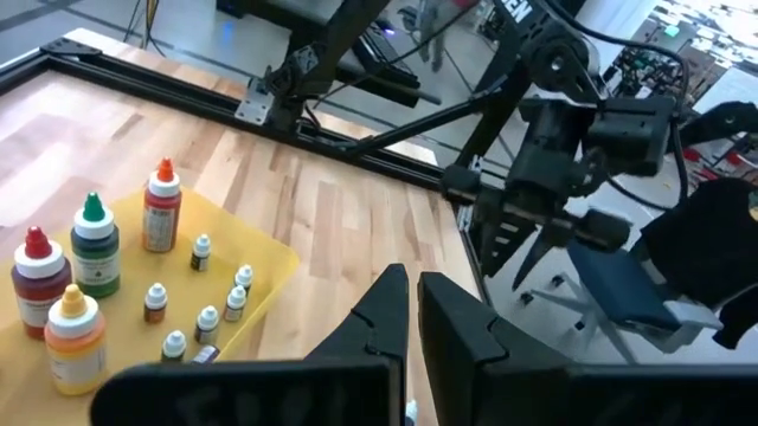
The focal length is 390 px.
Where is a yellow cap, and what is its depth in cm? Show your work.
Location: (72, 303)
Endpoints: (73, 284), (73, 317)
Apparent size = 317 - 284 = 33 px
Physical size ≈ 2.3 cm
Distance from the camera = focal length × physical size / apparent size = 390 × 2.3 / 33 = 27.2 cm
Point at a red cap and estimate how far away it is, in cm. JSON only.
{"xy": [38, 250], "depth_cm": 27.8}
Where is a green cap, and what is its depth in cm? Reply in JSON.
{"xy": [92, 214], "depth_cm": 31.8}
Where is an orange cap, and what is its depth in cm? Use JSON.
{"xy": [164, 167], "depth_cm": 38.1}
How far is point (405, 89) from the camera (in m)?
1.036
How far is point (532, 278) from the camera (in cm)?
223.7
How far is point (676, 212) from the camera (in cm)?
180.9
